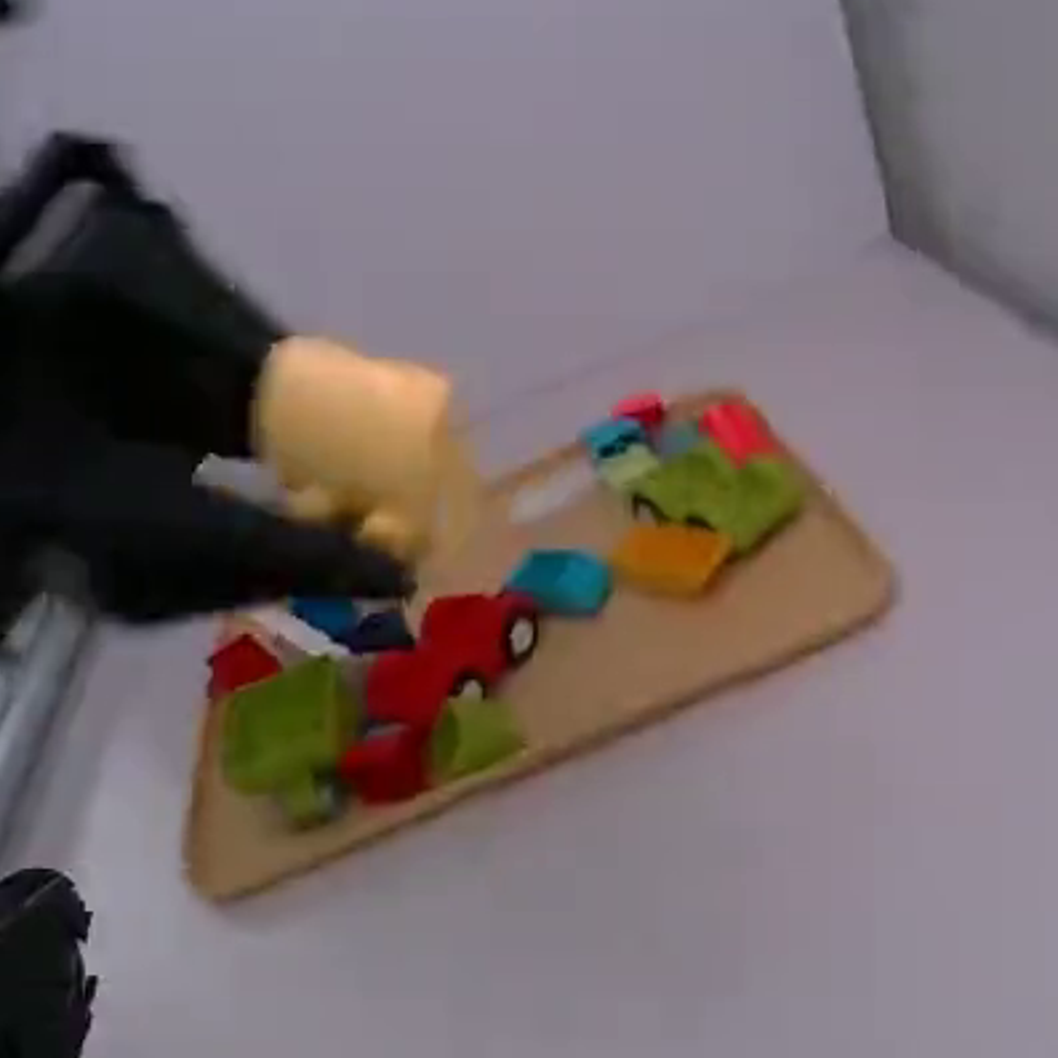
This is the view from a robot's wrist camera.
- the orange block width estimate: 4 centimeters.
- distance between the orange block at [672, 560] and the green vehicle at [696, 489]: 6 centimeters.
